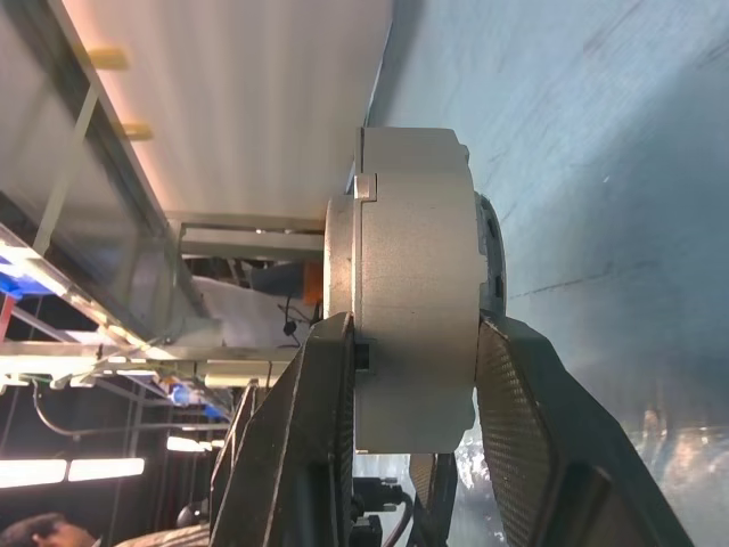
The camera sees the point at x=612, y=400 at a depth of 159 mm.
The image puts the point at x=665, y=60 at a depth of 145 mm.
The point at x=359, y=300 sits 93 mm from the camera.
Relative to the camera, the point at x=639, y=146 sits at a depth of 155 mm.
